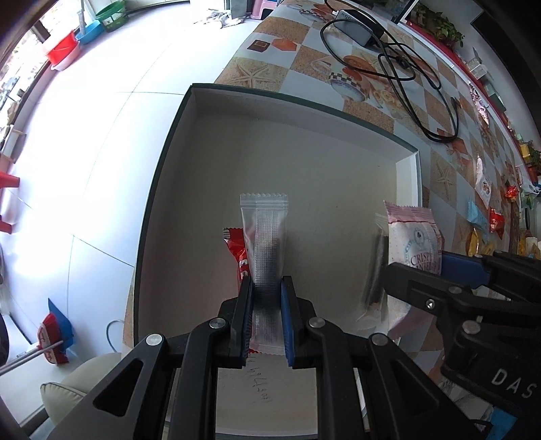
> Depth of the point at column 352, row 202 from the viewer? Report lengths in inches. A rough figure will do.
Approximately 7 inches.
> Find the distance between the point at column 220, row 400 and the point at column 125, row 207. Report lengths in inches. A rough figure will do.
It comes to 31 inches.
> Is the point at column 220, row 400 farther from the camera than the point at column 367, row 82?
No.
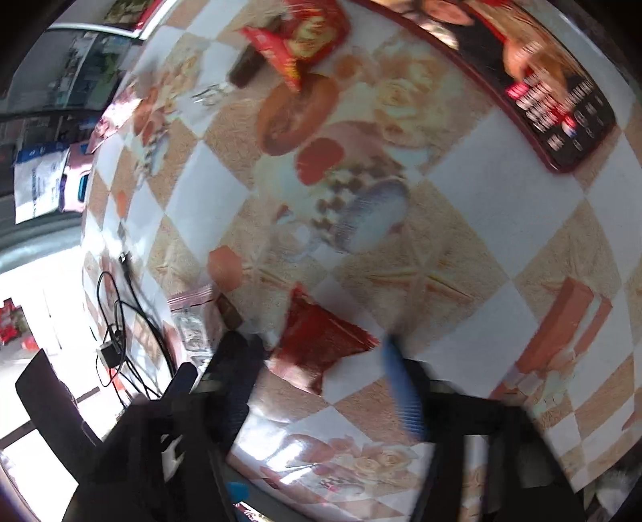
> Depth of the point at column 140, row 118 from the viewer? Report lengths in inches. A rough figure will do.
Approximately 5 inches.
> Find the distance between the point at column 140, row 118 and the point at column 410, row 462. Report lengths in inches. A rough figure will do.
It comes to 14 inches.
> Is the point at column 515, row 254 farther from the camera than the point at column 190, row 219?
No.
